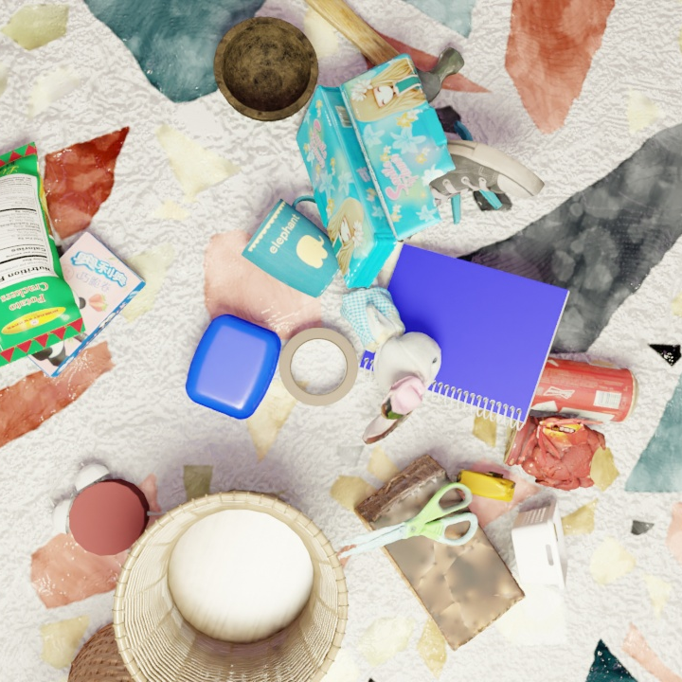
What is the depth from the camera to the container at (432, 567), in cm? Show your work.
Edges: (390, 479), (491, 623)
Physical size across the view ≈ 20.5 cm
Size in pixels = √((491 - 390)² + (623 - 479)²) = 176 px
Focal length ≈ 870 px
Depth = focal length · physical size / size in pixels = 870 · 20.5 / 176 = 101.3 cm
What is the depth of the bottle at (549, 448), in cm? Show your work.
Edges: (507, 448), (603, 448)
Physical size across the view ≈ 11.5 cm
Size in pixels = 603 - 507 = 96 px
Depth = focal length · physical size / size in pixels = 870 · 11.5 / 96 = 104.2 cm
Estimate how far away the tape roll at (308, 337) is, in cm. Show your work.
Edges: (278, 366), (358, 366)
Physical size across the view ≈ 9.6 cm
Size in pixels = 358 - 278 = 80 px
Depth = focal length · physical size / size in pixels = 870 · 9.6 / 80 = 104.4 cm
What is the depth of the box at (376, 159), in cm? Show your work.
Edges: (385, 62), (366, 287)
Physical size across the view ≈ 25.1 cm
Size in pixels = √((385 - 366)² + (287 - 62)²) = 226 px
Depth = focal length · physical size / size in pixels = 870 · 25.1 / 226 = 96.6 cm
